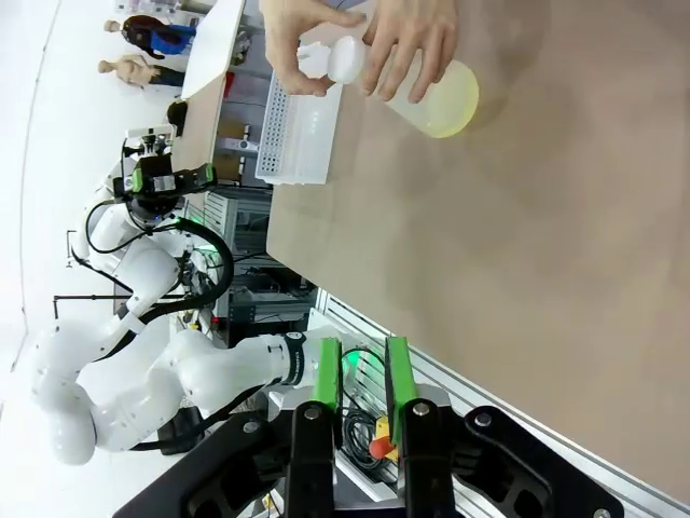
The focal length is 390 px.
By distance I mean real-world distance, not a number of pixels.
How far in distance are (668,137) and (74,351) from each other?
35.66 inches

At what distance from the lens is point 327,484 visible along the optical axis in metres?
0.080

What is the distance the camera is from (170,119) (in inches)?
81.77

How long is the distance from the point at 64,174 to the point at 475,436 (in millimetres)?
5028

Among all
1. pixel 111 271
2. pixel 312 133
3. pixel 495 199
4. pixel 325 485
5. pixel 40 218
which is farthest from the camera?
pixel 40 218

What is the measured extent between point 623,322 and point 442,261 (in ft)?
0.842

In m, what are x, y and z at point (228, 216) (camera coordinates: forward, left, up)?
(1.761, 0.554, 0.232)

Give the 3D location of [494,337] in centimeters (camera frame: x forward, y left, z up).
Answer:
(44.6, -17.9, -8.6)

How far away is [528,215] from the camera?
412 millimetres

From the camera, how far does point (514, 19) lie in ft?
1.331

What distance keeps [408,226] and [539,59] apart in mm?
302

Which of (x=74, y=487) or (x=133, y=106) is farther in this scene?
(x=133, y=106)

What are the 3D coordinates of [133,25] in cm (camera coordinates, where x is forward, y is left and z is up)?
(297.6, 214.1, 241.2)

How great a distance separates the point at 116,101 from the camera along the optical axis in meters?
3.810

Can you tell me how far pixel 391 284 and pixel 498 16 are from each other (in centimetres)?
42.6

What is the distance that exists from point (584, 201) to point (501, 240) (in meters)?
0.115

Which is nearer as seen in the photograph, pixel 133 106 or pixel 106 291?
pixel 133 106

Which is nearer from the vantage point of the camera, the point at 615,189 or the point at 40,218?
the point at 615,189

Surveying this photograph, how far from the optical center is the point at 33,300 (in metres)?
3.737

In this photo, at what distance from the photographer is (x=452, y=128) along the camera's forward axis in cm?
45.6

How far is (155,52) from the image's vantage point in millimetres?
3388

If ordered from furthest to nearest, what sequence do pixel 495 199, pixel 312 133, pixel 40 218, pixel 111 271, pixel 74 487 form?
pixel 40 218, pixel 74 487, pixel 312 133, pixel 111 271, pixel 495 199

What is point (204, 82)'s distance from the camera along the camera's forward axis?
1.792 m
